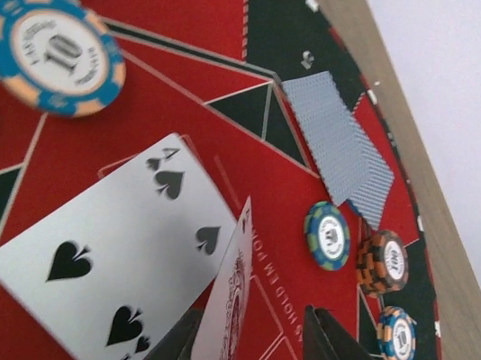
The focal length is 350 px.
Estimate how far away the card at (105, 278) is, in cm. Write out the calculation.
Actual size ≈ 8.5 cm
Edge pixels: (43, 326), (219, 194)
Size in the image = sqrt((219 - 43)^2 + (326 - 194)^2) = 220 px
Depth = focal length * actual size / size in the image = 350 * 8.5 / 220 = 13.5 cm
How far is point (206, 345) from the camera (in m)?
0.081
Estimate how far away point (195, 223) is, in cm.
15.1
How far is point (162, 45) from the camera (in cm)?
15.9
